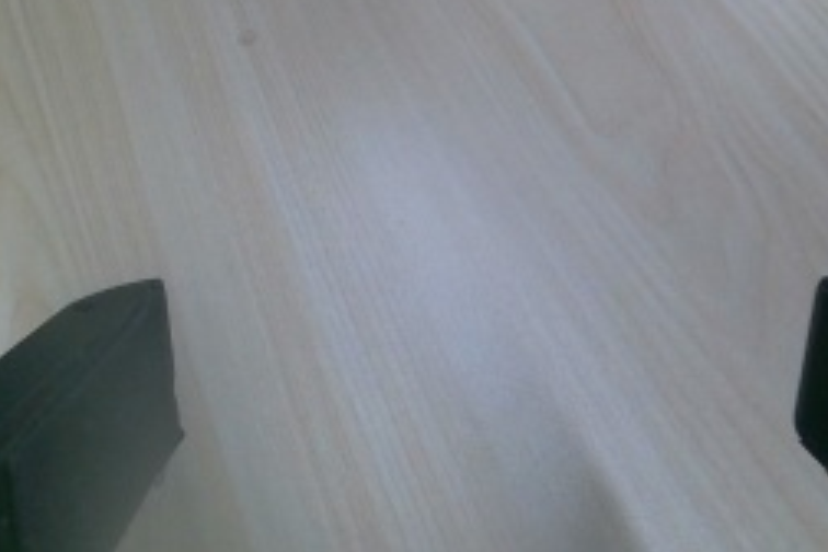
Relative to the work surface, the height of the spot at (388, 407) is 0.000 m.
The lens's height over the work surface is 0.168 m.
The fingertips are 0.064 m off the work surface.
